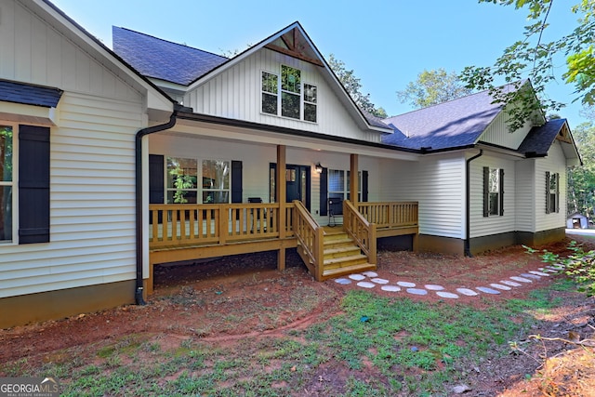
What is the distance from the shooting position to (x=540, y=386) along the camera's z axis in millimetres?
2625

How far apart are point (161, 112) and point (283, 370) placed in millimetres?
4410

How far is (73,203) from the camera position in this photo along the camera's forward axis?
445 centimetres

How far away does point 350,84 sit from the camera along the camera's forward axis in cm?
2520

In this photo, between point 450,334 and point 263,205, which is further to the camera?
point 263,205

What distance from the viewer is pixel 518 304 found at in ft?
17.0

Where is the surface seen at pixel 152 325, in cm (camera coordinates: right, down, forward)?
(-206, 182, 416)

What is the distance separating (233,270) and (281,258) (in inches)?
49.1

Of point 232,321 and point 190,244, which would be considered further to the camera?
point 190,244

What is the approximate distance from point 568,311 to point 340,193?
692 centimetres

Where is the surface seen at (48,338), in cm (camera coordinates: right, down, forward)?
(-319, 180, 374)

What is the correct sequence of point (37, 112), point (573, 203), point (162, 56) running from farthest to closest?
point (573, 203), point (162, 56), point (37, 112)

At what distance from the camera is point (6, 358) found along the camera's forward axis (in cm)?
324

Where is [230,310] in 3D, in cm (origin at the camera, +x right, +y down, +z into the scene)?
(-110, 183, 474)

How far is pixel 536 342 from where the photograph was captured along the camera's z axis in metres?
3.71

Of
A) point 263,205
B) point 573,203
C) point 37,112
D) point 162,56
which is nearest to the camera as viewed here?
point 37,112

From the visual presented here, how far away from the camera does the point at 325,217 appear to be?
10.3 metres

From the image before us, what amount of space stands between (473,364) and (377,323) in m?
1.28

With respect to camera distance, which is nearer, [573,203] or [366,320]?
[366,320]

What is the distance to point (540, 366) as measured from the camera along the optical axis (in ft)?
10.1

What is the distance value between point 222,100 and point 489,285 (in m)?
7.58

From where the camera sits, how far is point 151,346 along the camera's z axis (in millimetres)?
3525

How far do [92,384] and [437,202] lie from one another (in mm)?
9876
